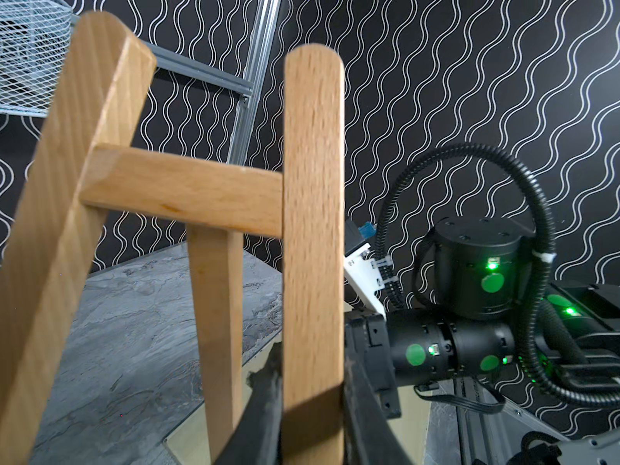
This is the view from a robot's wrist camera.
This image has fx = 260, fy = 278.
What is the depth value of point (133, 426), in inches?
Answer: approximately 13.4 inches
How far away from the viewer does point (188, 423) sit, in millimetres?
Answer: approximately 363 millimetres
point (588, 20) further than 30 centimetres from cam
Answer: yes
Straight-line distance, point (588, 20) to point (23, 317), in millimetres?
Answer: approximately 710 millimetres
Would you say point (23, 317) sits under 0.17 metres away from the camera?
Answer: yes
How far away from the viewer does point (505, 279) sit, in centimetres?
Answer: approximately 19.6 centimetres
